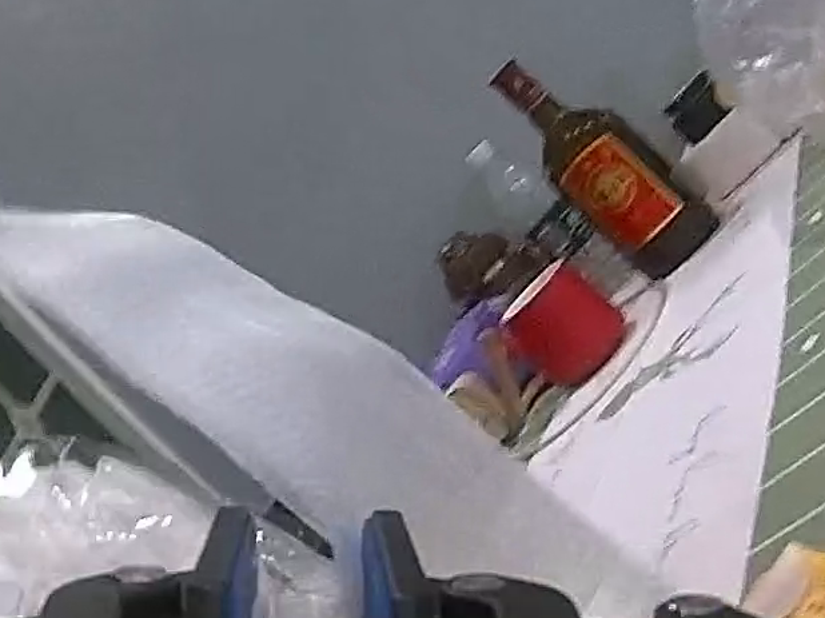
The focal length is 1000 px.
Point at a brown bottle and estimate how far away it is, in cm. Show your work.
Pixel: (597, 160)
Endpoints: (562, 195), (630, 127)
Apparent size = √((630 - 562)² + (195 - 127)²) = 96 px
Real size ≈ 9.3 cm
Depth = focal length · real size / apparent size = 1000 · 9.3 / 96 = 96.9 cm
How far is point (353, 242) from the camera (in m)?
1.289
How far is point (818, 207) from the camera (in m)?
0.656
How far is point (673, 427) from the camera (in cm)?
59.2
